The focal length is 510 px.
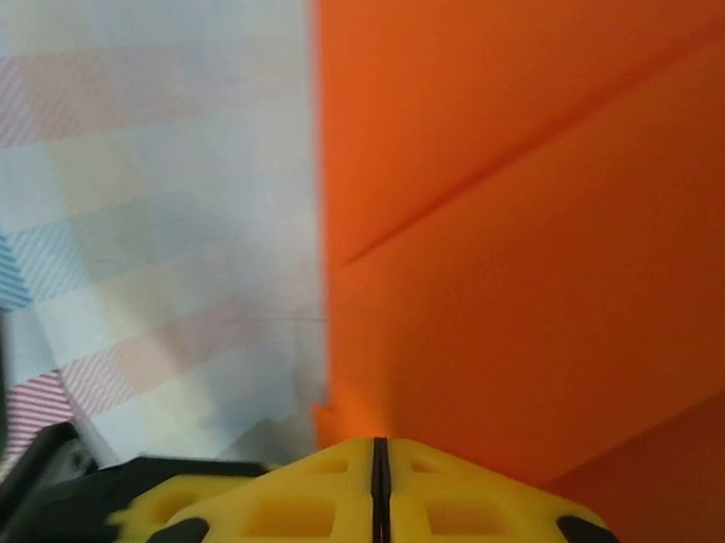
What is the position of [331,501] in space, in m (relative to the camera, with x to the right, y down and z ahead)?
(-0.004, 0.031, 0.068)

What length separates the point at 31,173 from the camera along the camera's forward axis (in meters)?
0.30

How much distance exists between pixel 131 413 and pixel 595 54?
13.84 inches

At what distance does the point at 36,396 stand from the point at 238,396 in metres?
0.57

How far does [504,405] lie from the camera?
7.6cm

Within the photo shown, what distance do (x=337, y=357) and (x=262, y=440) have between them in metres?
0.07

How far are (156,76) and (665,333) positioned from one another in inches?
5.06

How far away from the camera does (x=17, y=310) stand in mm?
561

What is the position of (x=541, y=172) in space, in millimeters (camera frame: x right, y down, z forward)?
(21, -12, 59)

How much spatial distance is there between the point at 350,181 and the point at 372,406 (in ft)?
0.15

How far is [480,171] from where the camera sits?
0.214ft

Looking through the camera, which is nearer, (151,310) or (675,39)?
(675,39)

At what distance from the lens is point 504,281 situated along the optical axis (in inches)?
2.68

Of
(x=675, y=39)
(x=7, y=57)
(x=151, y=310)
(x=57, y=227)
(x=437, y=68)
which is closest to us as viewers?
(x=675, y=39)

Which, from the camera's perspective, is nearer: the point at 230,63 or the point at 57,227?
the point at 230,63

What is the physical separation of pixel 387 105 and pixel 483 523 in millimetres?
61

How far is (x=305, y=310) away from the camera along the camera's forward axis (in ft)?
0.38

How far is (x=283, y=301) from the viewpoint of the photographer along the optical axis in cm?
12.2

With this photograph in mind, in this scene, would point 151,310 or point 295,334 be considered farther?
point 151,310

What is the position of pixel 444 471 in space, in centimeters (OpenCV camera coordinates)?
(1.2, 3.0, 7.4)

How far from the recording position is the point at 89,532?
0.12 m

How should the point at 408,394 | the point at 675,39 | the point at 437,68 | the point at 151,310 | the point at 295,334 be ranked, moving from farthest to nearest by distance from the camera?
the point at 151,310
the point at 295,334
the point at 408,394
the point at 437,68
the point at 675,39

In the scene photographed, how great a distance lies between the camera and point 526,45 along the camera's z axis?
0.187 feet
